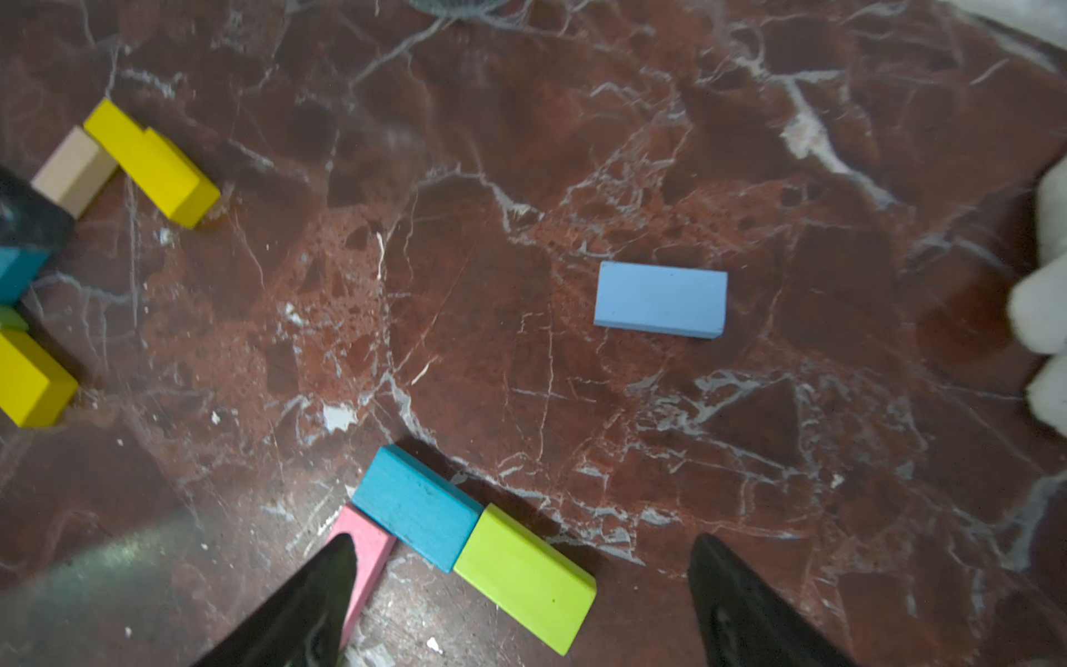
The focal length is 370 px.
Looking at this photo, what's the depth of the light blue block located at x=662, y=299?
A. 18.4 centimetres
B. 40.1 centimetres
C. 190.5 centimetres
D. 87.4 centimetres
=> A
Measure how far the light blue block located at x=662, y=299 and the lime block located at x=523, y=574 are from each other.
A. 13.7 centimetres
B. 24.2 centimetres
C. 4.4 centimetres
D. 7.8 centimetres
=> A
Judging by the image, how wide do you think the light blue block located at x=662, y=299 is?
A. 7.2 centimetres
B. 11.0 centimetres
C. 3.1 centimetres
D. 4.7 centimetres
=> C
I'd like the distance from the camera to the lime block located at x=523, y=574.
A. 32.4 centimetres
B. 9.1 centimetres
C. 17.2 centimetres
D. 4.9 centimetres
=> C
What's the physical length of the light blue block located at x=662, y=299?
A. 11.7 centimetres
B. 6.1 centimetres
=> B
